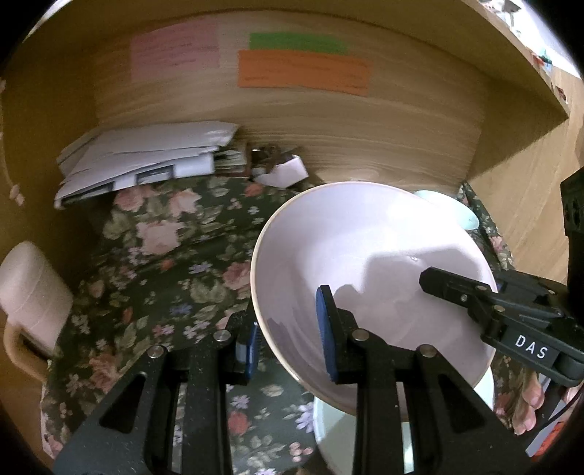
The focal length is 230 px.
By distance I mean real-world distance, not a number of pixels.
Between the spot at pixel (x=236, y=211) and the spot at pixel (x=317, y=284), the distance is 15.5 cm.
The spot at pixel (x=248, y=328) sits 8.2 cm from the camera.
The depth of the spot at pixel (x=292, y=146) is 35.0 cm.
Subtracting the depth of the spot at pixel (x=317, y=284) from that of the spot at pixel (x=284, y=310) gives -3.8 cm.
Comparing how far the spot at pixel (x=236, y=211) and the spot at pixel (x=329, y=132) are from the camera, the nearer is the spot at pixel (x=236, y=211).
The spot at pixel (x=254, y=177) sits 29.9 cm from the camera.
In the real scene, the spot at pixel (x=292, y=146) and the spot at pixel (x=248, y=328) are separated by 32.5 cm, point to point.
